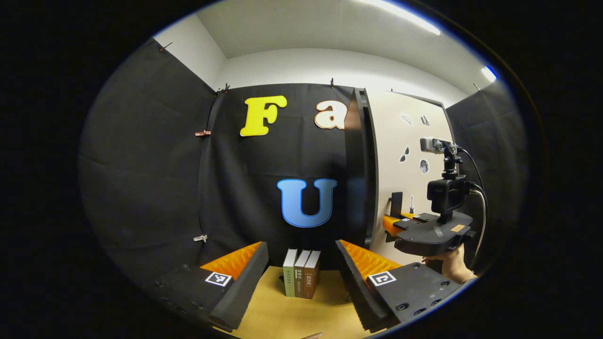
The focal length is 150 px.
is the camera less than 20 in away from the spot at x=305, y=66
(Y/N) N
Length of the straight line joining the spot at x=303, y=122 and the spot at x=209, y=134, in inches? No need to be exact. 22
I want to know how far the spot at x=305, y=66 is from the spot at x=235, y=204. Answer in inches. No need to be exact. 48
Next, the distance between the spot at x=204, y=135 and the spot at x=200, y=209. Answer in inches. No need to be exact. 20
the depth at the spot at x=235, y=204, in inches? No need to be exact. 30
